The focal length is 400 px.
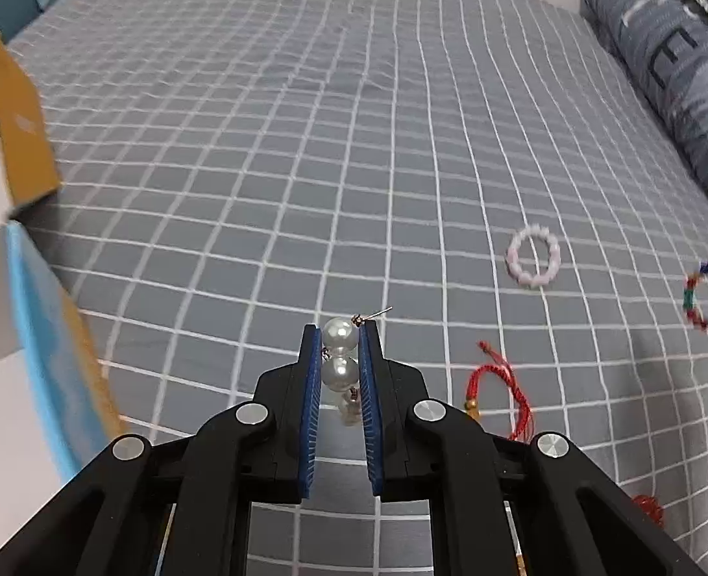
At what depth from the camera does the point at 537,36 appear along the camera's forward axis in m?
0.701

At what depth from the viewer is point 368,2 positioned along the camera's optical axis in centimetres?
68.3

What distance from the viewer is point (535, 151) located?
0.486 m

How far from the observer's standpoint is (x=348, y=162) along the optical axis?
41.1 cm

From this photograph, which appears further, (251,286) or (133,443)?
(251,286)

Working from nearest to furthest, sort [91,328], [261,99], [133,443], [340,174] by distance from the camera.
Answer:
[133,443] < [91,328] < [340,174] < [261,99]

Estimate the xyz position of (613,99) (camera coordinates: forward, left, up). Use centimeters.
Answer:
(64.6, -55.9, 38.0)

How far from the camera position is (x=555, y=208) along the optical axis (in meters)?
0.418

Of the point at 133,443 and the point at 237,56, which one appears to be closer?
the point at 133,443

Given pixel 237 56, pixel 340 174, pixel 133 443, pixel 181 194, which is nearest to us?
pixel 133 443

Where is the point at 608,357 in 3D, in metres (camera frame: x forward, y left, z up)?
(0.307, -0.230, -0.069)

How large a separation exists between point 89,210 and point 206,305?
6.71 inches

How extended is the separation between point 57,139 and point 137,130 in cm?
12.1

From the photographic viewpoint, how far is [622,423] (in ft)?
0.891

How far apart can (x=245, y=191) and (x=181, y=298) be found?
0.130 m

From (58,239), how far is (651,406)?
1.865ft

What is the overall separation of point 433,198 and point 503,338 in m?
0.163

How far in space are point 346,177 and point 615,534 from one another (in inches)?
15.15

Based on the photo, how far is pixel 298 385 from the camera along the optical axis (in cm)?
9.0

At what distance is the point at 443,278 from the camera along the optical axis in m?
0.335

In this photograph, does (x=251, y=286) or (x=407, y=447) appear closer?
(x=407, y=447)

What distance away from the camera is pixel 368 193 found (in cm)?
38.5

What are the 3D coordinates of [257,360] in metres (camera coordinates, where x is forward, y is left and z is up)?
(0.271, 0.067, -0.051)
